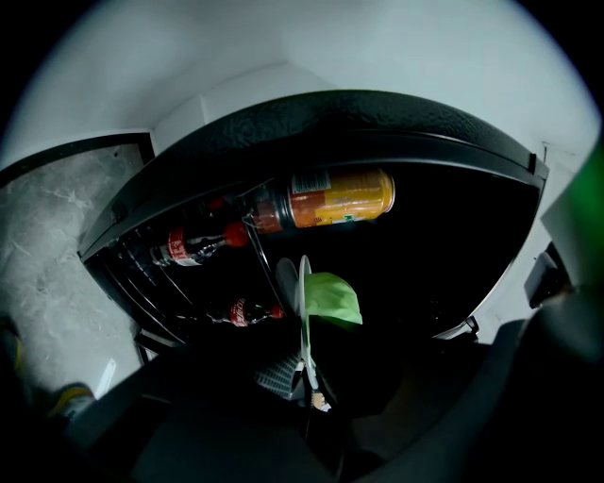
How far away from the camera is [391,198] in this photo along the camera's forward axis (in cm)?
12.7

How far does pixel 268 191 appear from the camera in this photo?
0.123m

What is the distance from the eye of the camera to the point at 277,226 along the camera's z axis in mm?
134

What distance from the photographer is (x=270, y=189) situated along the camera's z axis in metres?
0.122

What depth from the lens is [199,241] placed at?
0.123 metres

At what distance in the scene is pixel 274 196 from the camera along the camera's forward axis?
0.404 feet

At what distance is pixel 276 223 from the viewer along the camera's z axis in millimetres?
130
